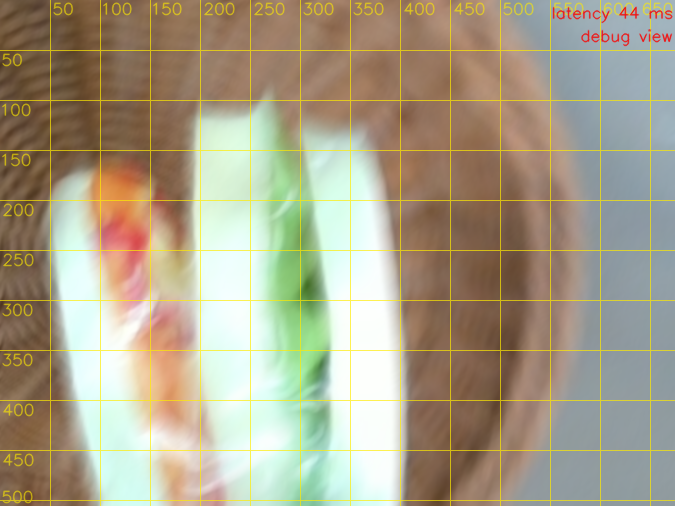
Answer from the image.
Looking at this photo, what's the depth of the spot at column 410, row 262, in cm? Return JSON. {"estimate_cm": 27.8}
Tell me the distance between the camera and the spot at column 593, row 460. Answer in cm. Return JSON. {"estimate_cm": 32.2}
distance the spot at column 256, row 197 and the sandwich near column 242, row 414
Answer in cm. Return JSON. {"estimate_cm": 3.2}
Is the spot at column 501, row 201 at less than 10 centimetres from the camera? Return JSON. {"estimate": false}
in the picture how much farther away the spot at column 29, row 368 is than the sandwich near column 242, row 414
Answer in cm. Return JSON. {"estimate_cm": 18.8}
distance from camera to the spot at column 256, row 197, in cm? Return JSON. {"estimate_cm": 11.6}
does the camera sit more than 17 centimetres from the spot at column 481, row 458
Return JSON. {"estimate": true}
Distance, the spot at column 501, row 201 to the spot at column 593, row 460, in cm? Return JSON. {"estimate_cm": 14.7}
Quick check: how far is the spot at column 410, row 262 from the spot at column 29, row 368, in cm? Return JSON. {"estimate_cm": 15.0}
